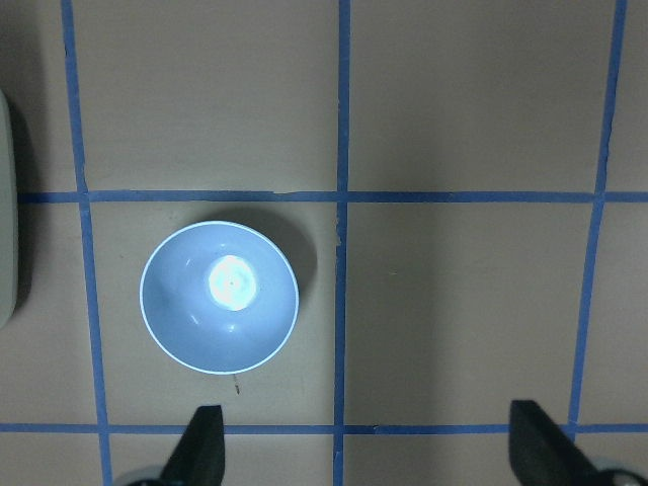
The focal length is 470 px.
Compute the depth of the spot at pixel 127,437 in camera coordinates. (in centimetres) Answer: It's roughly 49 centimetres from the lens.
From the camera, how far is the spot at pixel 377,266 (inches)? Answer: About 18 inches from the camera.
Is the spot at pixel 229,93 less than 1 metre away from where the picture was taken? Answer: yep
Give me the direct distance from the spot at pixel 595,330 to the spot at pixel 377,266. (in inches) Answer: 9 inches
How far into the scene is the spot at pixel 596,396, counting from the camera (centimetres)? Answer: 48 centimetres, roughly.
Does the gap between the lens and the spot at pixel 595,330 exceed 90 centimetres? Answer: nope
